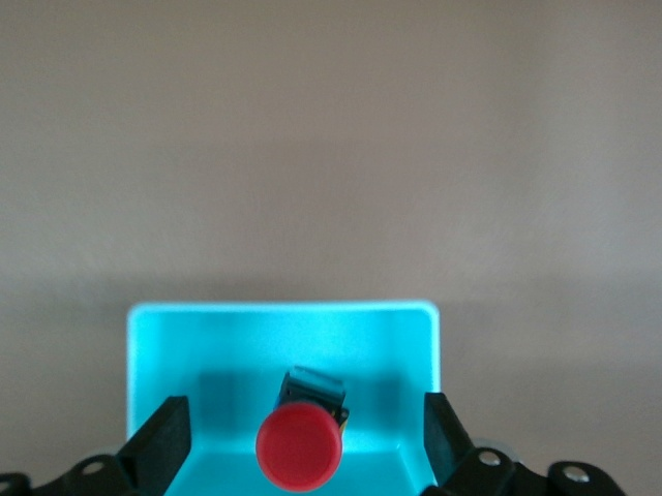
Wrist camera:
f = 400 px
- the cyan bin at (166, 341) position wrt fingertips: Left 7.9 centimeters / up 1.1 centimeters / forward 4.9 centimeters.
